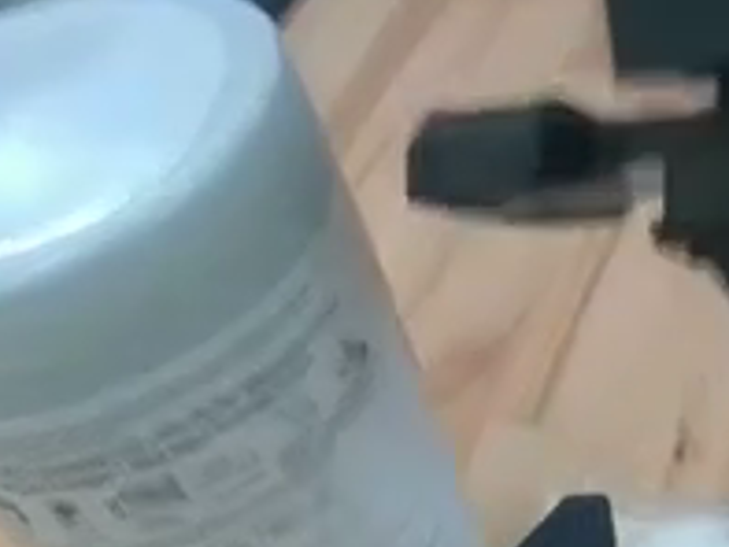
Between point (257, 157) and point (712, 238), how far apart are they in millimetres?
86

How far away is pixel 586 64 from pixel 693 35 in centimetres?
43.3

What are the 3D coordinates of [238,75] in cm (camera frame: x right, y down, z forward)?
(-2.3, -3.8, 24.1)

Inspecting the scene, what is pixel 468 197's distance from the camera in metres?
0.244

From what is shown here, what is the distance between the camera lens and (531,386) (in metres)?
0.449

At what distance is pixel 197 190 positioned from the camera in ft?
0.736

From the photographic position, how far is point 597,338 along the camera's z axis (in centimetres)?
45.7

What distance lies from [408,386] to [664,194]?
9.1 cm

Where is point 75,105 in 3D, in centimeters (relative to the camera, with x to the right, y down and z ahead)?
(-5.5, -3.3, 25.0)

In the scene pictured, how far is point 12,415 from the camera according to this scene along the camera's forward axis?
0.233 m

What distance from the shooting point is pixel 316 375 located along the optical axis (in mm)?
254

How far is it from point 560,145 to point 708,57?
0.070 meters

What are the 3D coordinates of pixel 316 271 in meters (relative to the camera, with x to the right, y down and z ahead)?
(-0.009, 0.000, 0.247)

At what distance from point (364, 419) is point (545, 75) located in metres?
0.363

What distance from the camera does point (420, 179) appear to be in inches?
9.86

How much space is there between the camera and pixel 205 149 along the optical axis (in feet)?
0.747

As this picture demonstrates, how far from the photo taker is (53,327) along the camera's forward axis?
0.222 m
